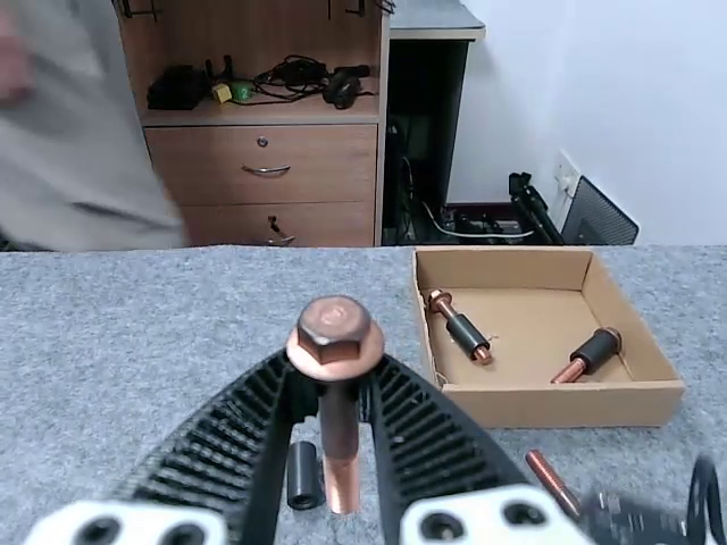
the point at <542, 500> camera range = 76 millimetres
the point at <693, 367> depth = 364 millimetres
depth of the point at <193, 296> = 472 millimetres
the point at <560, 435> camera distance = 324 millimetres
